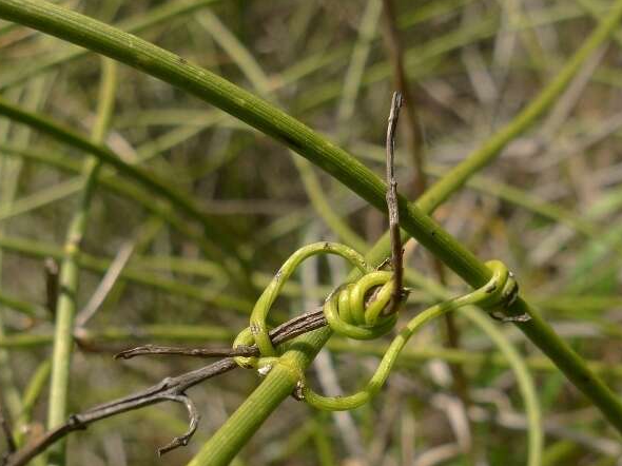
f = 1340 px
measured depth of the pale green stem segment located at (360, 316) (inches): 5.8
range the dried brown twig located at (206, 352) to the pale green stem segment located at (360, 316) (inches): 0.7
lens-to-dried brown twig located at (206, 352) distance (inches): 5.9
